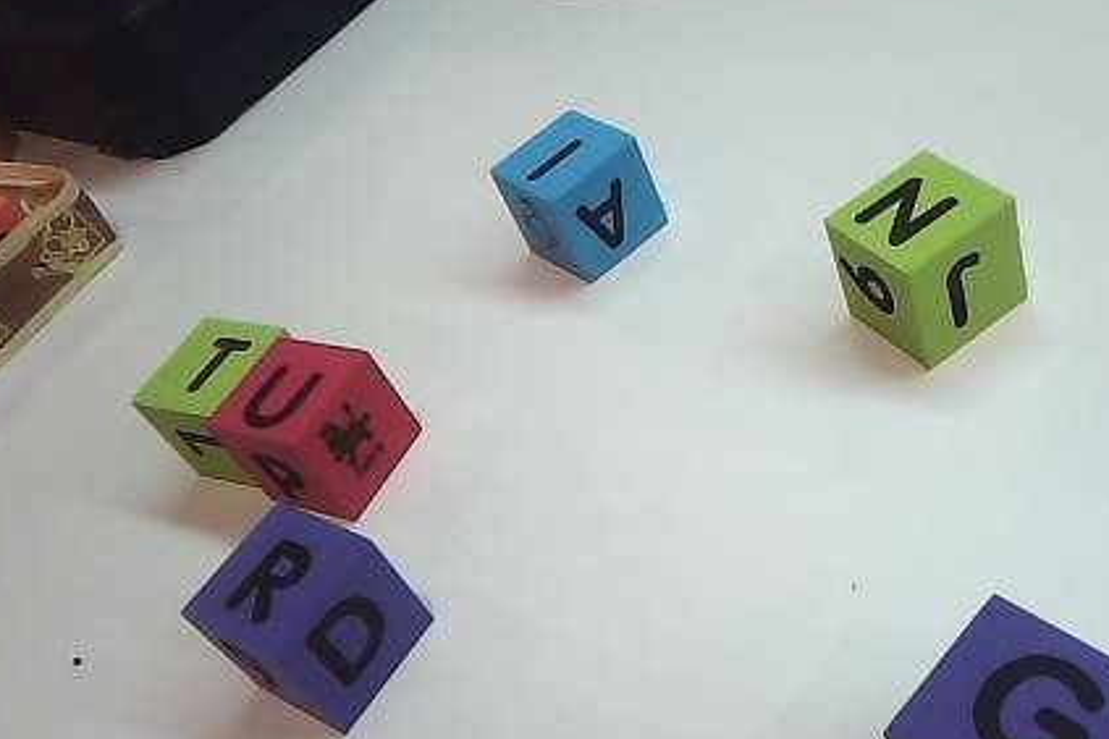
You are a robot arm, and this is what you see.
Width across the blue block at (580,192), please. I need it in cm. A rough figure will do. Return JSON. Answer: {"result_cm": 7}
At what distance from the camera does the blue block at (580,192) appear? I need it in cm. A rough figure will do. Return JSON. Answer: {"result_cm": 52}
